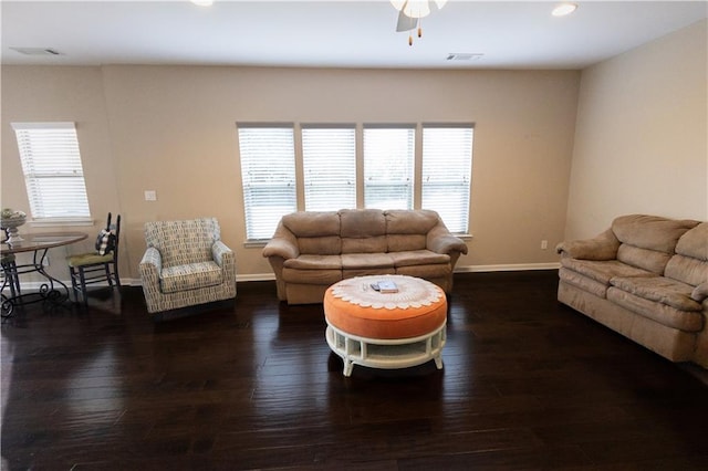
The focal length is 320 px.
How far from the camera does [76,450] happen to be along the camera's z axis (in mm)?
1720

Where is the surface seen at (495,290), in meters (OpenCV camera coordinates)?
(1.73, 0.67, 3.89)

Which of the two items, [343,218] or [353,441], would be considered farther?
[343,218]

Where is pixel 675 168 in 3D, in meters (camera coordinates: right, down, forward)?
(3.15, -0.66, 3.11)

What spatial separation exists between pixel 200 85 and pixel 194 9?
1539 millimetres

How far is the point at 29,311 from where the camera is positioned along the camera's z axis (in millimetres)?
3447

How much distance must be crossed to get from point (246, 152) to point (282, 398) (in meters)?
3.13

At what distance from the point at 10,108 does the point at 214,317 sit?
358 cm

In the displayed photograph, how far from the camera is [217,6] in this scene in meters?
2.45

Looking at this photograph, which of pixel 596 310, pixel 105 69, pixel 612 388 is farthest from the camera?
pixel 105 69

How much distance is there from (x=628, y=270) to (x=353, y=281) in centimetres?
257

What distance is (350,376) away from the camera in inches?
90.5

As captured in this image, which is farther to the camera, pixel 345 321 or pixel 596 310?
pixel 596 310

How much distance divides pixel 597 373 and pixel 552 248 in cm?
273

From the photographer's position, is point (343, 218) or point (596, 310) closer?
point (596, 310)

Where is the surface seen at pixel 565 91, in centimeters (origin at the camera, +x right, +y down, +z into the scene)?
(284, -194, 426)

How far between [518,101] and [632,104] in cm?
120

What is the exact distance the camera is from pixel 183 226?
3752 mm

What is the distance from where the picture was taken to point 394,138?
4.29m

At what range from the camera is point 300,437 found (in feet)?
5.87

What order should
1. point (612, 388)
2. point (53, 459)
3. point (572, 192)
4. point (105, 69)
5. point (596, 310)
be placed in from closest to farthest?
point (53, 459), point (612, 388), point (596, 310), point (105, 69), point (572, 192)

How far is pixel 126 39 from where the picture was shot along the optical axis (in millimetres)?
2996

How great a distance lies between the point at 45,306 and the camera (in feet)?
11.7
